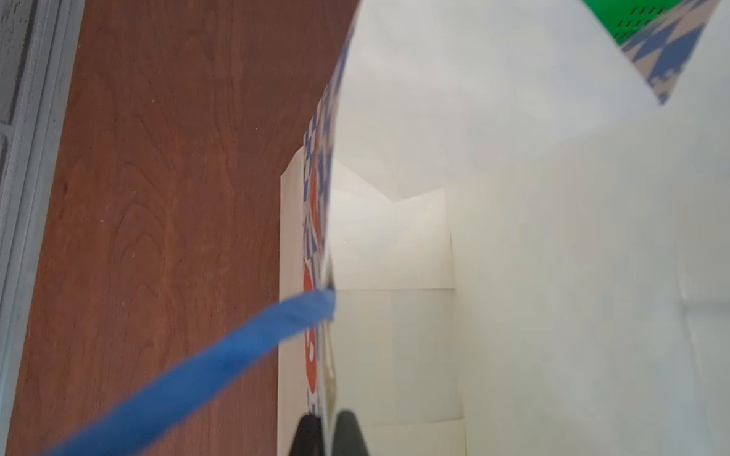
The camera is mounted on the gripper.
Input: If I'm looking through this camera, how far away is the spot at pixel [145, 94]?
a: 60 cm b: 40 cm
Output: b
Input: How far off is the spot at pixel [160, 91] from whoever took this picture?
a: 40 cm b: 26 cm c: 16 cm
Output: a
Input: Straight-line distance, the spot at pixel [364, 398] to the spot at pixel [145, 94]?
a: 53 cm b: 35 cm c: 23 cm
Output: b
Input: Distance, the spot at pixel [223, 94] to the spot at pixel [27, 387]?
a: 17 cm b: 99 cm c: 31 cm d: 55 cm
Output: c
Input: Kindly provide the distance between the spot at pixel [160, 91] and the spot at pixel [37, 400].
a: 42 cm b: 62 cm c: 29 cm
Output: c
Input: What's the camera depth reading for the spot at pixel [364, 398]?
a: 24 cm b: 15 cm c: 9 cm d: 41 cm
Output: a
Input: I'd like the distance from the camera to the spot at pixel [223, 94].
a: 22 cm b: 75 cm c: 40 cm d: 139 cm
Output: c
